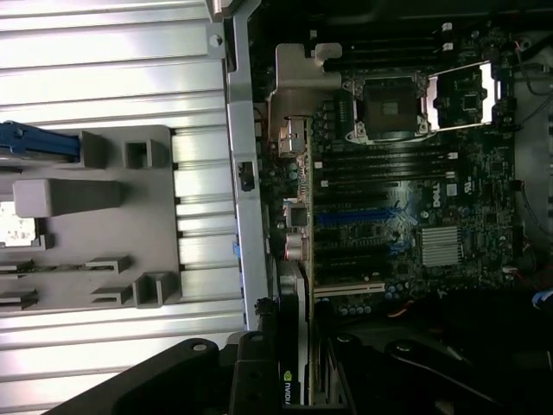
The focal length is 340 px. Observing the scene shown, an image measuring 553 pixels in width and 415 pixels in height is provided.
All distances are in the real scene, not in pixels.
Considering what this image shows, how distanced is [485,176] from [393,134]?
0.12m

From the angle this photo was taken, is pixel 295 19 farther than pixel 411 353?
Yes

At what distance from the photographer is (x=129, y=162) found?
35.4 centimetres

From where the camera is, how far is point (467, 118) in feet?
1.24

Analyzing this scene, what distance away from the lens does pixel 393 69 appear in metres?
0.37

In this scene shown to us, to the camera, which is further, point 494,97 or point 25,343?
point 25,343

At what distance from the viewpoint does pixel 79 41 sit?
379 millimetres

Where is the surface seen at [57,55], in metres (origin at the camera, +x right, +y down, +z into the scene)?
(-0.247, -0.177, 0.381)

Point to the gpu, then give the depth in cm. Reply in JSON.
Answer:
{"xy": [294, 324], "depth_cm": 14.1}

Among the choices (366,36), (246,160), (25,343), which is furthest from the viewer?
(25,343)

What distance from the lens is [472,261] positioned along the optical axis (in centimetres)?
39.3

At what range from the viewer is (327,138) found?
37.2 centimetres

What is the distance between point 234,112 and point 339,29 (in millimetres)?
213

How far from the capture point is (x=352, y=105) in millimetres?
370

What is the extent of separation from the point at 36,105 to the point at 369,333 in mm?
452

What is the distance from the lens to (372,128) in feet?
1.23

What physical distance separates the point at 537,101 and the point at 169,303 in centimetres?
48.9

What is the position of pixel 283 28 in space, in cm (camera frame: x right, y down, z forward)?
(0.9, -19.5, 35.9)
